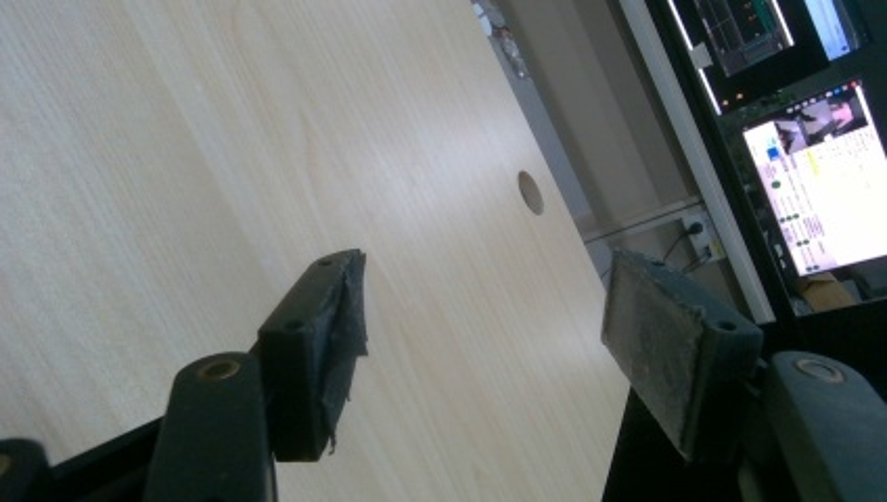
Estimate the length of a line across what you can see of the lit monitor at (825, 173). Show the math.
Physical size ≈ 46.7 cm
Edge pixels: (798, 103), (860, 260)
Apparent size = √((860 − 798)² + (260 − 103)²) = 169 px
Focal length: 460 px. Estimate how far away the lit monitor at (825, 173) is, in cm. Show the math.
Distance from the camera = focal length × physical size / apparent size = 460 × 46.7 / 169 = 127.1 cm
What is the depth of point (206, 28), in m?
0.225
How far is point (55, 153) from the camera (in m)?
0.158
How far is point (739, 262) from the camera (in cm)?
102.0
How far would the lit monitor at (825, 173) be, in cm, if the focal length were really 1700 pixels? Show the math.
Distance from the camera = focal length × physical size / apparent size = 1700 × 46.7 / 169 = 469.8 cm
